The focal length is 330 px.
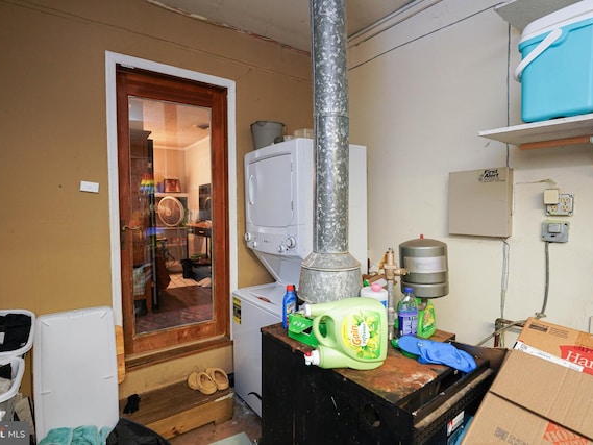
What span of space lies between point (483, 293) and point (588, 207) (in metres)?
0.65

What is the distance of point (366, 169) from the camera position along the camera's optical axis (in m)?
2.35

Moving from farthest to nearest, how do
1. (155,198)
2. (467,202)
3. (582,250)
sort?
(155,198), (467,202), (582,250)

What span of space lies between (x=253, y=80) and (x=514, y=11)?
1.68 meters

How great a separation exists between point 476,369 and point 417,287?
365 millimetres

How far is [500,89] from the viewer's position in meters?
1.75

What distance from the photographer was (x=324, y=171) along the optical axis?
58.9 inches

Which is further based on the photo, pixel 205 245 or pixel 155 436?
pixel 205 245

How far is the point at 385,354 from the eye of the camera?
1.15 metres

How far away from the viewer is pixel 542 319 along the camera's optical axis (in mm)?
1630

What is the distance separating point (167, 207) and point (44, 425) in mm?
1369

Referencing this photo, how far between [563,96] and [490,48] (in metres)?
0.76

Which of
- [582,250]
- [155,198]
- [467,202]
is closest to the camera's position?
[582,250]

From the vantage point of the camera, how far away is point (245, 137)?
250 centimetres

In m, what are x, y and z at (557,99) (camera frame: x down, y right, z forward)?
(-0.45, 0.95, 1.22)

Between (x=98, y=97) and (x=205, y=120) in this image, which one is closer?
(x=98, y=97)

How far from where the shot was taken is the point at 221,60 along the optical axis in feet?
7.75

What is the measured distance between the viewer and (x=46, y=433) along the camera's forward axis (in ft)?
5.38

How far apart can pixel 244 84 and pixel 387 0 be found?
110cm

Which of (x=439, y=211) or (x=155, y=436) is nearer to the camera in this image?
(x=155, y=436)

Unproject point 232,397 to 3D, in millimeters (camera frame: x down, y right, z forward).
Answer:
(1160, -422, 2170)

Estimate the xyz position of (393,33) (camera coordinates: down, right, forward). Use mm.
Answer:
(-1307, 670, 2292)

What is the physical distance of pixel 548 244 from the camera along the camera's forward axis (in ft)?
5.27
